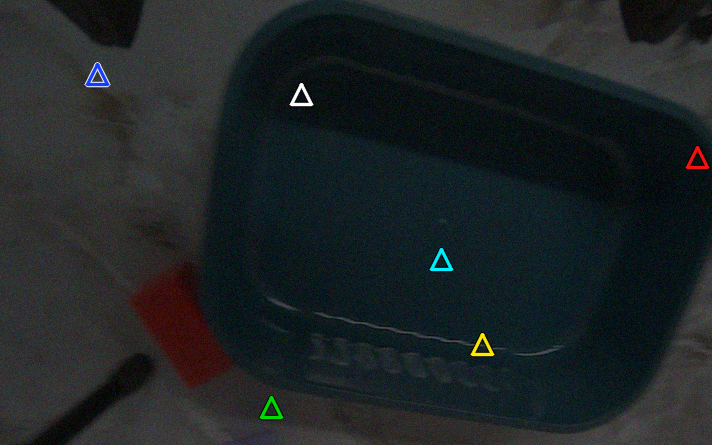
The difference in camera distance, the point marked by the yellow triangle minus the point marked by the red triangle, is 6.5 cm.
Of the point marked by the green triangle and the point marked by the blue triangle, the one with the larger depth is the point marked by the green triangle.
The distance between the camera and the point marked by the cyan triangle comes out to 30.6 cm.
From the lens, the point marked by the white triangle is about 28.3 cm away.
